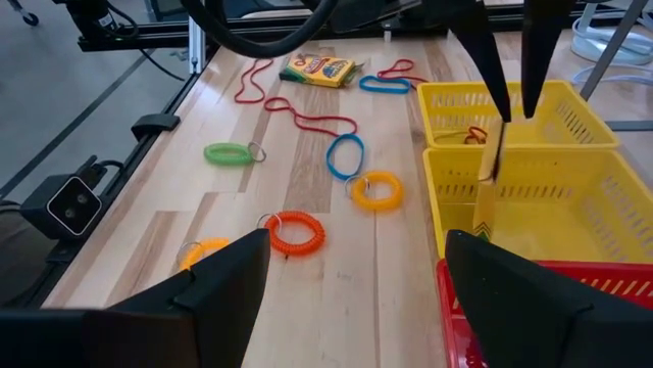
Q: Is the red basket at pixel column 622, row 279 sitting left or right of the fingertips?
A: Right.
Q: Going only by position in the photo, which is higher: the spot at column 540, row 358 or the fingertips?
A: The fingertips.
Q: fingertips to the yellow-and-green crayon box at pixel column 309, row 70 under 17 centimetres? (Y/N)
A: N.
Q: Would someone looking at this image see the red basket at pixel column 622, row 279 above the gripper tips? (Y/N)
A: N.
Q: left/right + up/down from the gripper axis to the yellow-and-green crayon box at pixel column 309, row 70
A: Left 3.7 centimetres and up 4.3 centimetres.
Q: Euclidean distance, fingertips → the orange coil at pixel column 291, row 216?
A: 20.6 centimetres.
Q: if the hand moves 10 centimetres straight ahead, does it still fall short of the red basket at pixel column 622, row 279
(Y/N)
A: N.
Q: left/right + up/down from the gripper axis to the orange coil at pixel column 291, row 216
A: Left 4.4 centimetres and down 8.0 centimetres.
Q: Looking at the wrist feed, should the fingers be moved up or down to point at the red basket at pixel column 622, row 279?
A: Down.
